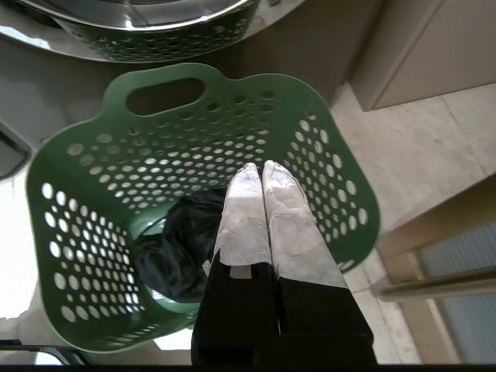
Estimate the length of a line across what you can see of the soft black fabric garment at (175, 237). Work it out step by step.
True span ≈ 18.7 cm
Opposite edges: (163, 295), (185, 197)
Apparent span = √((185 − 163)² + (295 − 197)²) = 100 px
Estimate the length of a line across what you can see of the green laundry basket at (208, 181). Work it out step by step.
True span ≈ 39.5 cm
Opposite edges: (35, 243), (339, 135)
Apparent span = √((339 − 35)² + (243 − 135)²) = 323 px
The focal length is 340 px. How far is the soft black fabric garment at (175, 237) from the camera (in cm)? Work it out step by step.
Distance from the camera = focal length × true span / apparent span = 340 × 18.7 / 100 = 63.6 cm
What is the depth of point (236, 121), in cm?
50.6
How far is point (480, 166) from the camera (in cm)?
72.7
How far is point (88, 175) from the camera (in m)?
0.489
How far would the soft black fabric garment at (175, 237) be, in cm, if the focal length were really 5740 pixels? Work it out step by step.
Distance from the camera = focal length × true span / apparent span = 5740 × 18.7 / 100 = 1073.4 cm
